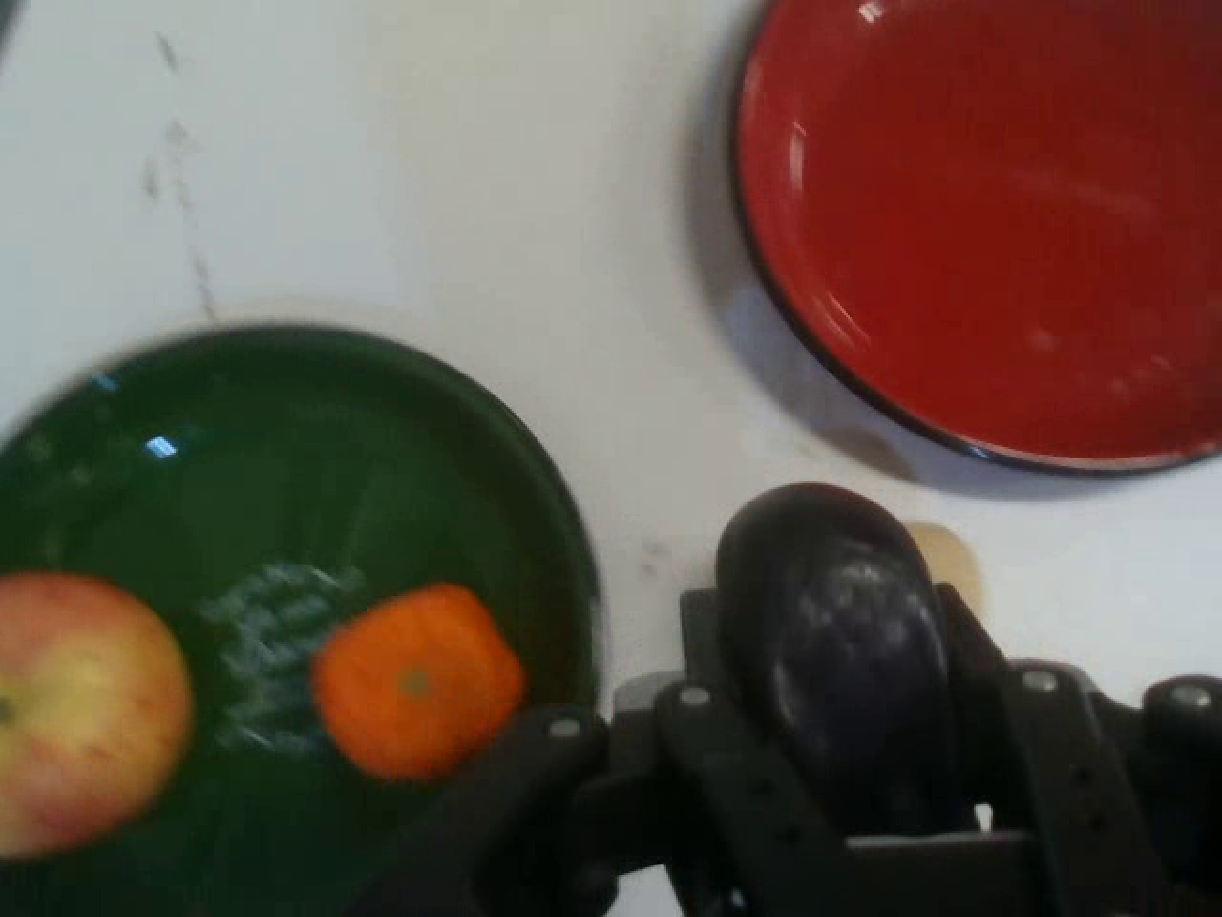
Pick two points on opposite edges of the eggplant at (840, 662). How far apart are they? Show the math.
Physical size ~ 2.8 cm
Opposite edges: (730, 678), (948, 647)
Size in pixels = sqrt((948 - 730)**2 + (678 - 647)**2) = 220 px
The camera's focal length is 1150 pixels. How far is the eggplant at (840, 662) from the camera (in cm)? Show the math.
Distance = focal length * physical size / size in pixels = 1150 * 2.8 / 220 = 14.6 cm
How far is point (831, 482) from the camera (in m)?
0.411
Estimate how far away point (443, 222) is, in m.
0.430
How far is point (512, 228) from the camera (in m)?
0.430
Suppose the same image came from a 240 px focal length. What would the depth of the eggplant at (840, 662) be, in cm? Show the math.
Distance = focal length * physical size / size in pixels = 240 * 2.8 / 220 = 3.1 cm
